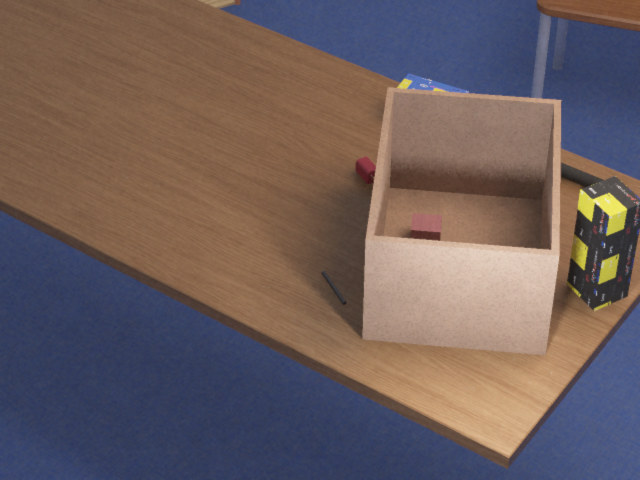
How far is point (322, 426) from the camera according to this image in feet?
11.877

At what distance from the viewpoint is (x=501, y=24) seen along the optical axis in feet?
15.709

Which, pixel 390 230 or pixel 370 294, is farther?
pixel 390 230

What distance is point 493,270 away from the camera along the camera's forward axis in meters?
2.552

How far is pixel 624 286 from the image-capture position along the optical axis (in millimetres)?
2741

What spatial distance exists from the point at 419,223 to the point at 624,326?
1.181m

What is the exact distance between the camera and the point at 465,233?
2.880 meters

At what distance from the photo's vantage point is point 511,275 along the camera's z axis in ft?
8.381

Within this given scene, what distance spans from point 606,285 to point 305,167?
625 millimetres

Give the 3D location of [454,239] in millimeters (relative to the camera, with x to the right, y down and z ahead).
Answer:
(236, -1, 2868)

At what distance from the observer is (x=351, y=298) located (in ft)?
9.054

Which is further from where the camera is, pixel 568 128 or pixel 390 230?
pixel 568 128

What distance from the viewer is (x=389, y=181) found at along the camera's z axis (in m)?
2.939

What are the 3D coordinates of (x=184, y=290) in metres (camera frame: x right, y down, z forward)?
(-0.230, 0.086, 2.772)

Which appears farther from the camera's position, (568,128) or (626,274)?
(568,128)

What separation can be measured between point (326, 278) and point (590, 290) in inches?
17.53

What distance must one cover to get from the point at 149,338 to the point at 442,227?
114.4cm
